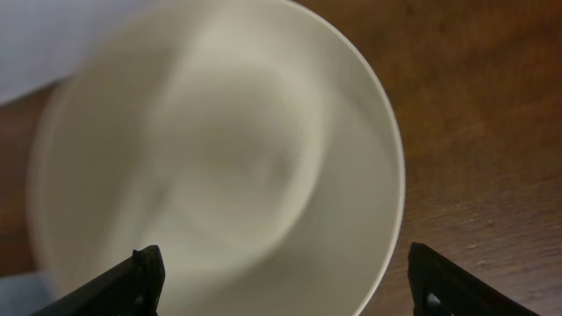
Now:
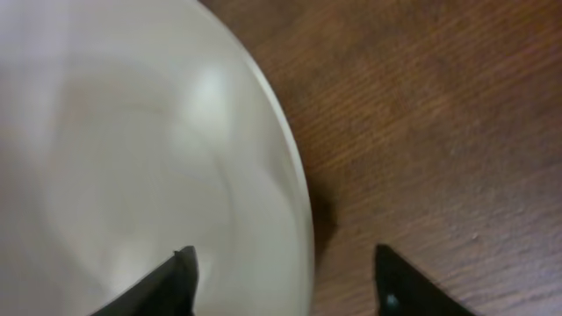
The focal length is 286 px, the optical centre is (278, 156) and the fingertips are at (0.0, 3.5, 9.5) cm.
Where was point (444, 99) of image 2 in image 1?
[481, 125]
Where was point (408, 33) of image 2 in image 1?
[461, 77]
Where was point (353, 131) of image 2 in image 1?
[413, 137]
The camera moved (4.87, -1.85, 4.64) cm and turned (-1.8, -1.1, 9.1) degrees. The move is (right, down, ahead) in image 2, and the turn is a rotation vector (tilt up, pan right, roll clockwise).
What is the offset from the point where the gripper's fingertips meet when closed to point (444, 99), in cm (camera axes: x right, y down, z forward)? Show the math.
Match in image 1: (481, 125)
Lens distortion: small
Corrected for the turn = (481, 125) rotated by (1.8, 1.1, -9.1) degrees = (482, 83)
Parallax in x = 482 - 444 = 38 px
Pixels from centre = 482 - 278 = 204 px
Depth = (focal length · move right - pixels from centre · move ahead) / parallax = (286 · 4.87 - 204 · 4.64) / 38 = (1392.82 - 946.56) / 38 = 446.26 / 38 = 11.7 cm
Right of the camera = (x - centre x) · depth / focal length = (444 - 278) · 11.7 / 286 = 6.8 cm
Down from the camera = (y - centre y) · depth / focal length = (99 - 156) · 11.7 / 286 = -2.3 cm
Offset = (right, down, depth) - fingertips = (6.8, -2.3, 11.7) - (0.0, 3.5, 9.5) = (6.8, -5.8, 2.2) cm
Between the fingers? no
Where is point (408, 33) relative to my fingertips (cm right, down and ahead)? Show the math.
Match in image 1: (461, 77)
Lens distortion: small
Corrected for the turn = (461, 77) rotated by (1.8, 1.1, -9.1) degrees = (455, 37)
Parallax in x = 455 - 408 = 47 px
Pixels from centre = 455 - 278 = 177 px
Depth = (focal length · move right - pixels from centre · move ahead) / parallax = (286 · 4.87 - 177 · 4.64) / 47 = (1392.82 - 821.28) / 47 = 571.54 / 47 = 12.2 cm
Right of the camera = (x - centre x) · depth / focal length = (408 - 278) · 12.2 / 286 = 5.5 cm
Down from the camera = (y - centre y) · depth / focal length = (33 - 156) · 12.2 / 286 = -5.2 cm
Offset = (right, down, depth) - fingertips = (5.5, -5.2, 12.2) - (0.0, 3.5, 9.5) = (5.5, -8.7, 2.7) cm
Between the fingers? no
